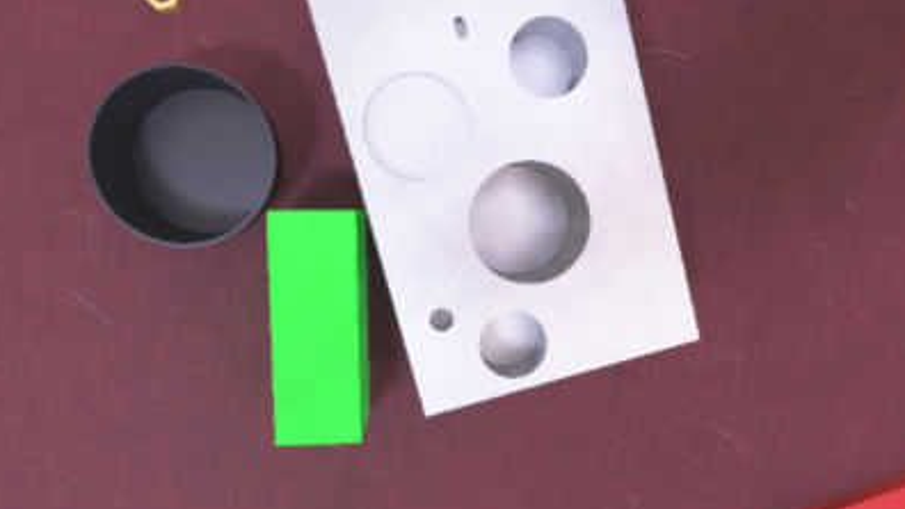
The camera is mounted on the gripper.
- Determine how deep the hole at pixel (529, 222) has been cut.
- 4.1 cm.
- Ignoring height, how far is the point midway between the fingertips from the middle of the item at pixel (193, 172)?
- 13.3 cm.
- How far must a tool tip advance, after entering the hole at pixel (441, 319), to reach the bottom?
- 1.3 cm.
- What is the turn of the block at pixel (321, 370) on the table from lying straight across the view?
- 90 deg.
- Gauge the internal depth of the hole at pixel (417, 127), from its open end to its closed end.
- 0.4 cm.
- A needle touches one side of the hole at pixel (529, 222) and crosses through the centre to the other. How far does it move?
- 4.8 cm.
